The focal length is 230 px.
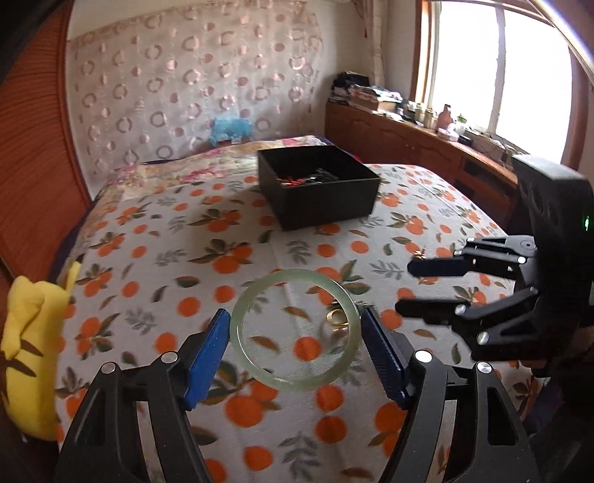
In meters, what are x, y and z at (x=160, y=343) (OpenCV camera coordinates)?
(-0.112, 0.074, 0.152)

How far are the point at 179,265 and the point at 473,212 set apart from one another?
486mm

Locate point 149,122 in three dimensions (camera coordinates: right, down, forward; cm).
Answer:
(-124.8, -109.8, 139.7)

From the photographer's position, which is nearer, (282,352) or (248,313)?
(282,352)

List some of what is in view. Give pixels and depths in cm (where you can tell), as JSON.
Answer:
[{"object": "yellow cloth", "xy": [30, 357]}, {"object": "window", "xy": [498, 67]}, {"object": "black box", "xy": [319, 193], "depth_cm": 23.8}, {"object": "bedspread", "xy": [208, 260], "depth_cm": 22.2}]

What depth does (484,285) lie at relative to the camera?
0.692 ft

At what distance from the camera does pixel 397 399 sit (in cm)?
6.3

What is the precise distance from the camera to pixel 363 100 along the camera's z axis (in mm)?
1538

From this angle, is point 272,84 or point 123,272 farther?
point 272,84

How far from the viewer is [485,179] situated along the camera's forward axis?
897 millimetres

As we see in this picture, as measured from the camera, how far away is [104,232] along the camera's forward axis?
248mm

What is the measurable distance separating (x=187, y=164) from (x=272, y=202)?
1136 mm

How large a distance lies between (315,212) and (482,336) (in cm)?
20.6

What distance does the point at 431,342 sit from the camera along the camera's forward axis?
0.540 feet

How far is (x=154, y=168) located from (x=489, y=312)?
4.818 feet

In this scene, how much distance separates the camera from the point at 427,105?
4.861 feet

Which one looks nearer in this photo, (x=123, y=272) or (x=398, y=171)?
(x=123, y=272)

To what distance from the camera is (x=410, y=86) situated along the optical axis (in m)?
1.416
